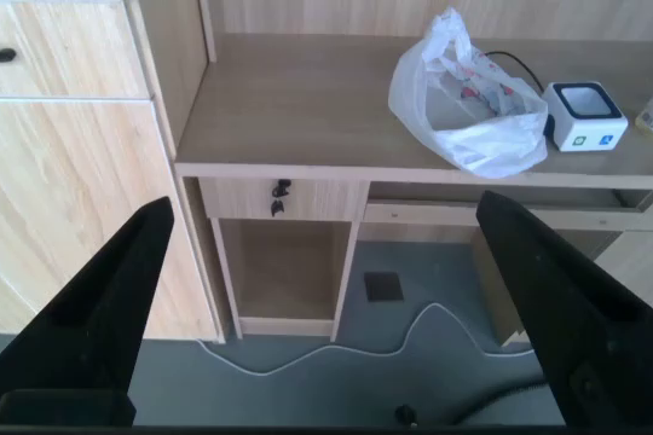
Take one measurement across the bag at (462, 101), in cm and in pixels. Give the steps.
Real span ≈ 28.7 cm
Opposite edges: (410, 48), (528, 168)
Span in pixels = √((528 − 410)² + (168 − 48)²) = 168 px
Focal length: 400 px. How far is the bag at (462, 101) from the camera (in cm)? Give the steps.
Depth = focal length × real span ÷ span in pixels = 400 × 28.7 ÷ 168 = 68.3 cm
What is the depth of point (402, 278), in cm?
125.5
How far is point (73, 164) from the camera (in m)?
0.628
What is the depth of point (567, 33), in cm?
89.2
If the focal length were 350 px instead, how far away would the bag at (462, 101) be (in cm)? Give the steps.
Depth = focal length × real span ÷ span in pixels = 350 × 28.7 ÷ 168 = 59.8 cm
